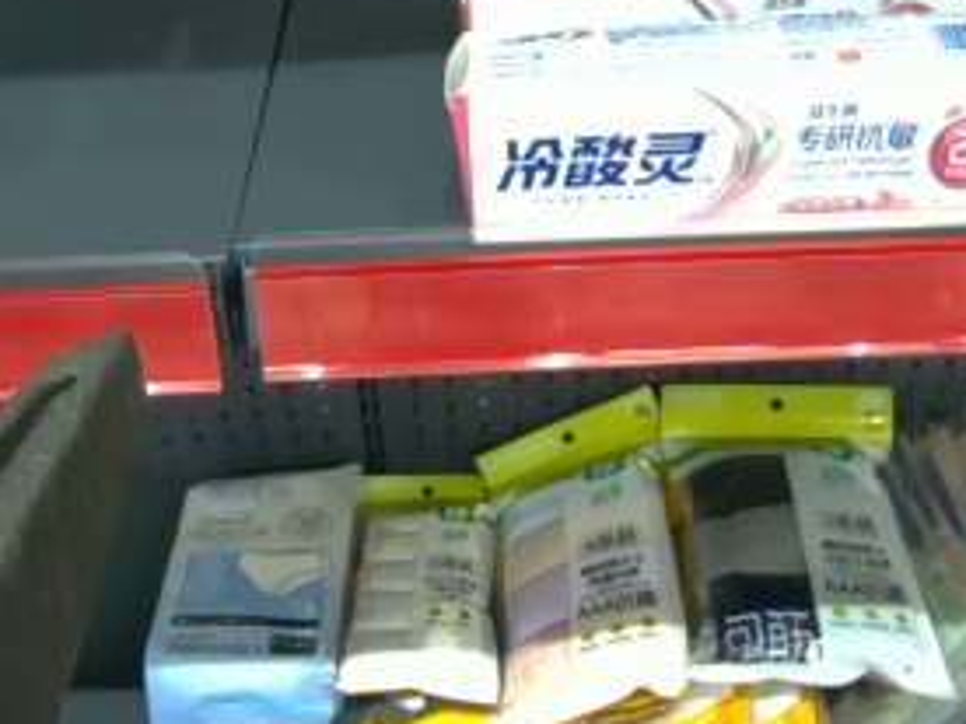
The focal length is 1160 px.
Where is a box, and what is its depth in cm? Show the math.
Pixel: (803, 124)
Edge pixels: (757, 21), (764, 227)
Size in the image = sqrt((764 - 757)^2 + (227 - 21)^2) = 206 px
Physical size: about 6.3 cm
Depth = focal length * physical size / size in the image = 1160 * 6.3 / 206 = 35.5 cm
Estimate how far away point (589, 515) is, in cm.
76.6
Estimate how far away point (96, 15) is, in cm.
53.5
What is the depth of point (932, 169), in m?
0.359
